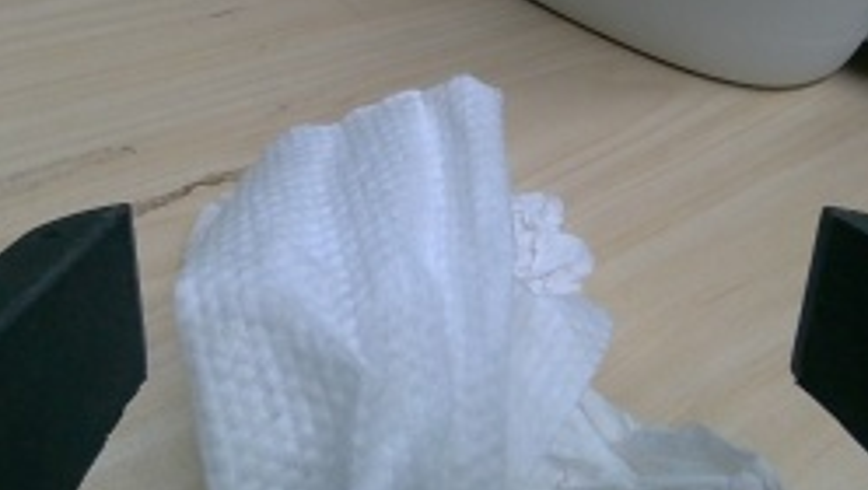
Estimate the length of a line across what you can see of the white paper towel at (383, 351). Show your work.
Physical span ≈ 8.2 cm
Edge pixels: (179, 324), (588, 380)
Apparent span = √((588 - 179)² + (380 - 324)²) = 413 px
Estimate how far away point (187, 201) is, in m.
0.21
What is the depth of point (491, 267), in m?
0.15
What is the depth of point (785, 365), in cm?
19.0
